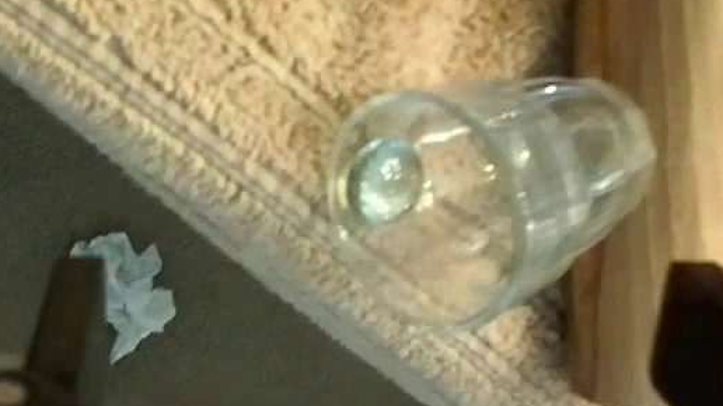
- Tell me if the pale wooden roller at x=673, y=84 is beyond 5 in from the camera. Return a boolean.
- True
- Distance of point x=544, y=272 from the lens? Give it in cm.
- About 21.5 cm.
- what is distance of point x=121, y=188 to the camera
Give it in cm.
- About 102.3 cm.
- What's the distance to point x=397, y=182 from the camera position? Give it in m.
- About 0.227 m.
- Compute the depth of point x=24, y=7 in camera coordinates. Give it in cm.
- About 18.6 cm.
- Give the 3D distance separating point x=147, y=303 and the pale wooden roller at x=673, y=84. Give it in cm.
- About 86.3 cm.
